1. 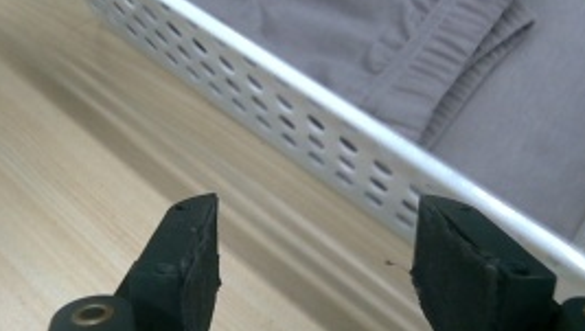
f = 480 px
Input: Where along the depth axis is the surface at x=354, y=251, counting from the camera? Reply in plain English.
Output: I'd estimate 20.7 cm.
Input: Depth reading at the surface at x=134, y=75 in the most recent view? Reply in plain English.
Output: Around 25.8 cm.
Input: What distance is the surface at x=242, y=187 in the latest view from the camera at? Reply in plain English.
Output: 22.5 cm from the camera.
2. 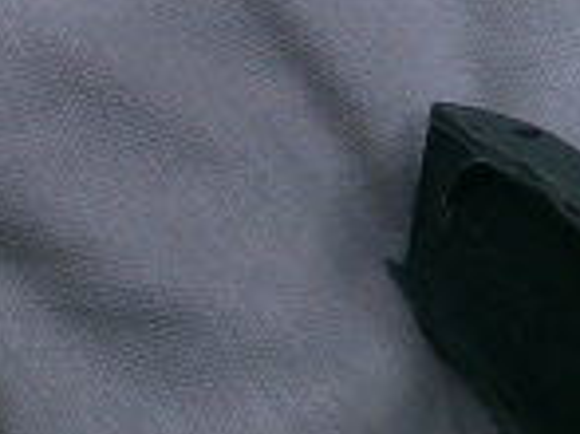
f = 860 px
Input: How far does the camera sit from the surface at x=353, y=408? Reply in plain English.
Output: The depth is 9.2 cm.
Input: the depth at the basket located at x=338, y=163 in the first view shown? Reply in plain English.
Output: The camera is 18.7 cm from the basket located at x=338, y=163 in the first view shown.
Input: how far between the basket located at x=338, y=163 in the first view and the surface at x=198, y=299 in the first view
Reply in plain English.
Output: Around 11.5 cm, point to point.
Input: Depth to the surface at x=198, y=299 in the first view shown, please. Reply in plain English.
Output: 7.9 cm or so.
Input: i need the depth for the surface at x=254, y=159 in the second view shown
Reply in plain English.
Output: Close to 9.7 cm.
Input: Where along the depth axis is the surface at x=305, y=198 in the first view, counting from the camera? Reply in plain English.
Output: It's 22.0 cm away.
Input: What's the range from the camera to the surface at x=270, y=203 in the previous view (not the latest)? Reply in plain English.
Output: 22.0 cm.
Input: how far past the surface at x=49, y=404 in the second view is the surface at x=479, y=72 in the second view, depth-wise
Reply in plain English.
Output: The surface at x=479, y=72 in the second view is 2.7 cm farther back.
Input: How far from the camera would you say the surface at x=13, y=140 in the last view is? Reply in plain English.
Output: I'd say 8.4 cm.
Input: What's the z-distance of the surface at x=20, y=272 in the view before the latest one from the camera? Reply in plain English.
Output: Roughly 21.1 cm.
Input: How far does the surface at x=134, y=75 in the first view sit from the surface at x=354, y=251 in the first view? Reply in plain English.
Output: About 15.0 cm.
